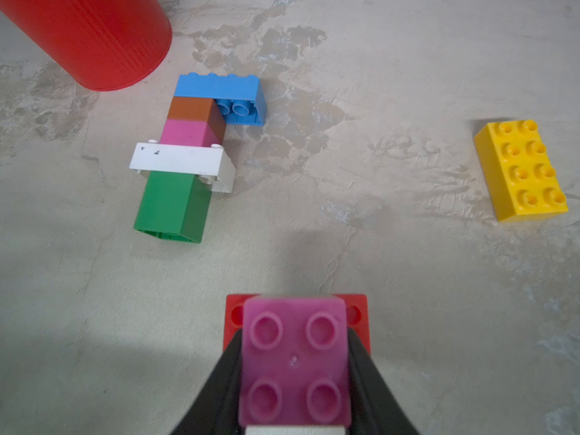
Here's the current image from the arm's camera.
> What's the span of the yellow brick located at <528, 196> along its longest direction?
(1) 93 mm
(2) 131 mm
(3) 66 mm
(3) 66 mm
